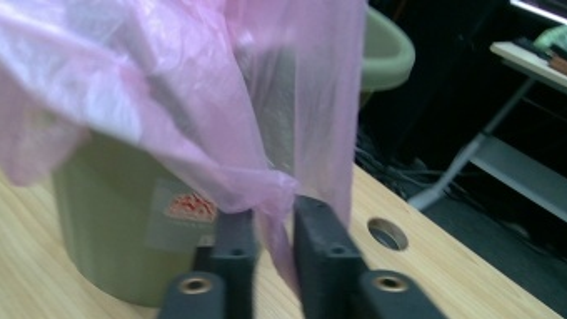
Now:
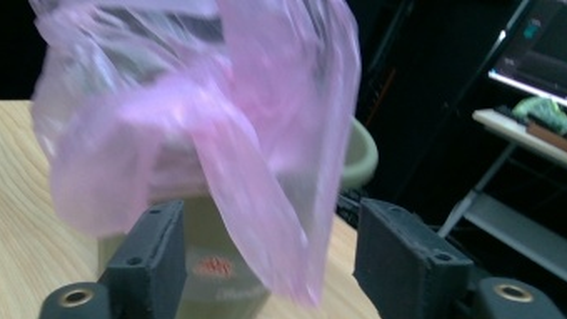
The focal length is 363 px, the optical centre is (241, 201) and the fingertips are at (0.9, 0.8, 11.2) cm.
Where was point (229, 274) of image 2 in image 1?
[213, 215]
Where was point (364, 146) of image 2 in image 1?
[395, 43]
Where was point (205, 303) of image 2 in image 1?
[185, 253]
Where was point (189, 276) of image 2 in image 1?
[154, 217]
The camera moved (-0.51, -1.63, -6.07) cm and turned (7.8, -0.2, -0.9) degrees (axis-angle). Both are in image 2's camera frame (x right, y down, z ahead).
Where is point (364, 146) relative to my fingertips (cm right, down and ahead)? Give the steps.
In image 1: (395, 43)
Lens distortion: small
Corrected for the turn = (395, 43) rotated by (-7.8, 0.2, 0.9) degrees = (391, 101)
Shift in y = 101 - 146 = -45 px
Pixels from centre = 101 - 201 = -100 px
Depth = (focal length · move down - pixels from centre · move ahead) / shift = (363 · (-1.63) - (-100) · (-6.07)) / (-45) = (-591.69 - 607) / (-45) = -1198.69 / (-45) = 26.6 cm
Right of the camera = (x - centre x) · depth / focal length = (364 - 241) · 26.6 / 363 = 9.0 cm
Down from the camera = (y - centre y) · depth / focal length = (146 - 201) · 26.6 / 363 = -4.0 cm
From the fingertips = (right, down, depth) - fingertips = (9.0, -4.0, 26.6) - (0.9, 0.8, 11.2) = (8.1, -4.8, 15.4) cm
Would closing now pinch that exact spot? no
